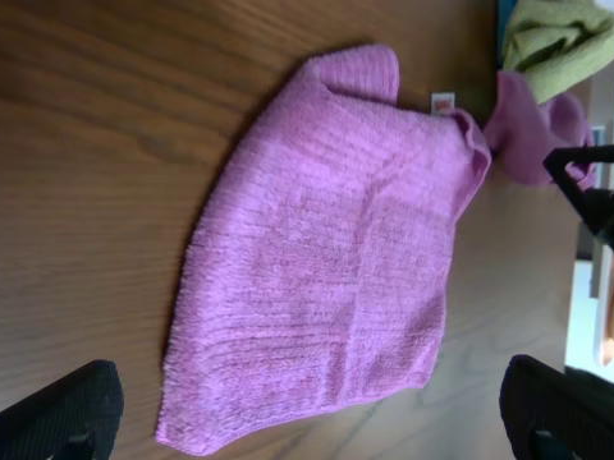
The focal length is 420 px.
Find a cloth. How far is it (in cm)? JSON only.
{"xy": [310, 318], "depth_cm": 28.4}
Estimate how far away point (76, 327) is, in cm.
18.2
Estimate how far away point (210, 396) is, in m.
0.23
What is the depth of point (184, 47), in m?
0.20
